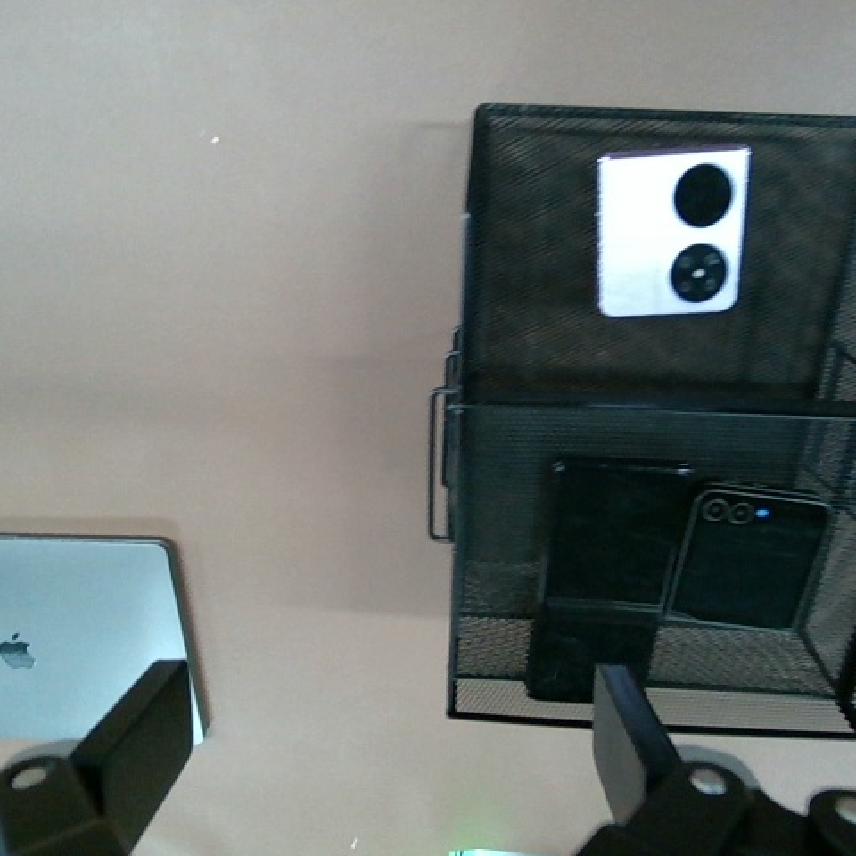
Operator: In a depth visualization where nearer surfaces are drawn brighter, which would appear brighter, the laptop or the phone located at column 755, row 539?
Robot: The phone.
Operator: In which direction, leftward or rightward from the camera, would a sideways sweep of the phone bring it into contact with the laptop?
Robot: Leftward.
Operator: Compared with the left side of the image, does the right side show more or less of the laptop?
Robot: Less.
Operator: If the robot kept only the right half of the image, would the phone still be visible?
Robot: Yes.
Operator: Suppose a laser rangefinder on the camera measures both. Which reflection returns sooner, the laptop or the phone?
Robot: The phone.
